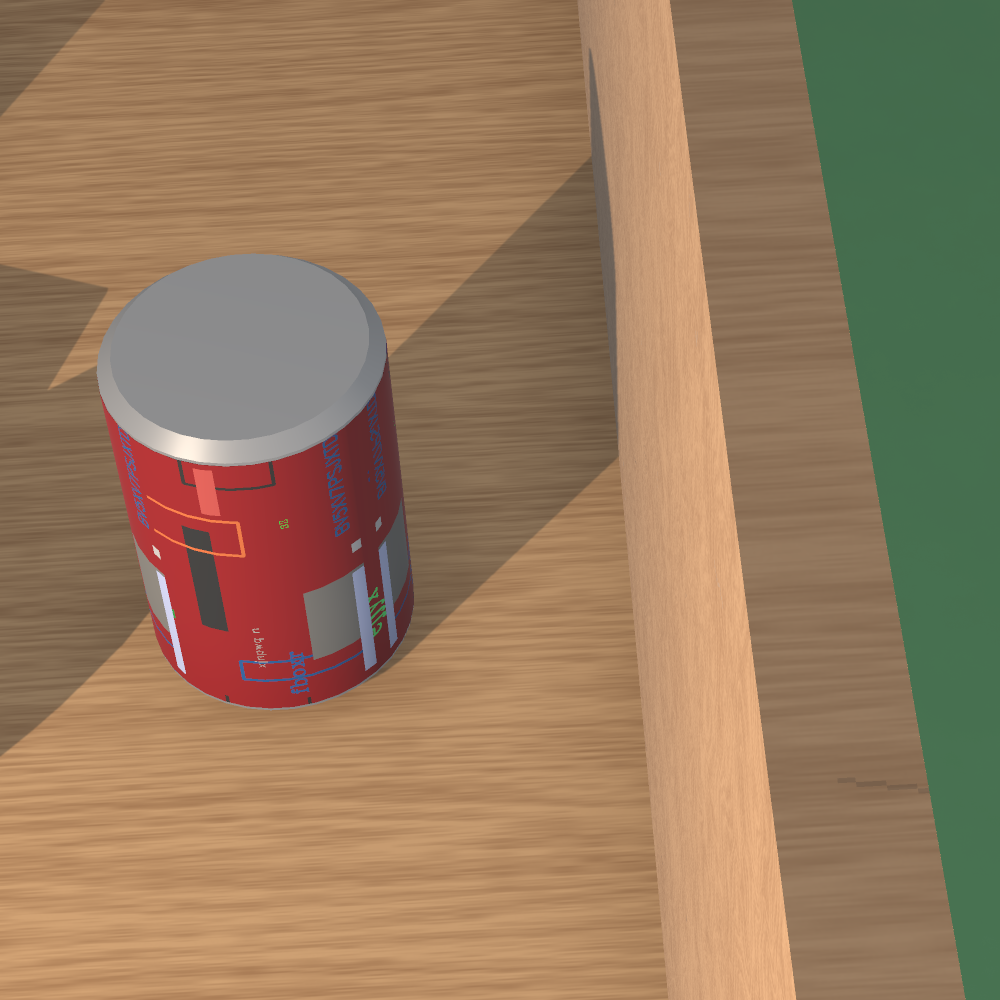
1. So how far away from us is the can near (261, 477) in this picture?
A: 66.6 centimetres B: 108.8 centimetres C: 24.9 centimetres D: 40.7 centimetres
A: 66.6 centimetres
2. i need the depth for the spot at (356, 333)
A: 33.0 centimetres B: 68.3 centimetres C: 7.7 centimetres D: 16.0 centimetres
B: 68.3 centimetres
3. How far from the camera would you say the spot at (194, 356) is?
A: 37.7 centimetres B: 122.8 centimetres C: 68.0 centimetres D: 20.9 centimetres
C: 68.0 centimetres
